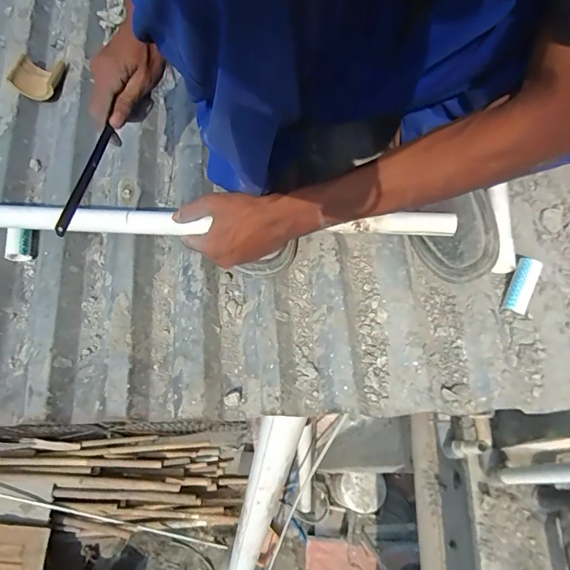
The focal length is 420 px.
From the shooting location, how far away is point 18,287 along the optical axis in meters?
0.503

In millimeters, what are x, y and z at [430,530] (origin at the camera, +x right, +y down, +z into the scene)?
(355, 599, 1017)

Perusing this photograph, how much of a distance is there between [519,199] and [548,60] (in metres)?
0.327

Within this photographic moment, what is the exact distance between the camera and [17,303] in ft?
1.631

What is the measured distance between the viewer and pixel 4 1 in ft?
2.106

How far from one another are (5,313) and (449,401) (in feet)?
1.723

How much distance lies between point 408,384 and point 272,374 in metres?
0.155

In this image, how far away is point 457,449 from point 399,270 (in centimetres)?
42.1

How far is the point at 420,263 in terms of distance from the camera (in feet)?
1.740

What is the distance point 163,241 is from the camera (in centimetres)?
53.3

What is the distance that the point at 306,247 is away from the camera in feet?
1.750

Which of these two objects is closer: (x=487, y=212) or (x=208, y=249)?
(x=208, y=249)

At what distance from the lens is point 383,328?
50.6 cm

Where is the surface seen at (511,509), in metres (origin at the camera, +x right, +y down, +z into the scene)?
(0.412, 0.408, 0.763)

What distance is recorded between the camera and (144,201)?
1.776 feet

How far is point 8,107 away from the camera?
1.861ft

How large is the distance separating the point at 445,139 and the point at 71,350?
17.41 inches

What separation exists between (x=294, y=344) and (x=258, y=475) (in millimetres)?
577

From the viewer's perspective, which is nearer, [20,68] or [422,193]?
[422,193]

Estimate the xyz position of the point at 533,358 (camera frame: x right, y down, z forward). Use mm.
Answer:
(290, 86, 490)

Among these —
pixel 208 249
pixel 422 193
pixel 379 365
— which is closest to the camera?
pixel 422 193

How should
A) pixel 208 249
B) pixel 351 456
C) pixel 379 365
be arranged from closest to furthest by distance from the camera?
pixel 208 249 < pixel 379 365 < pixel 351 456
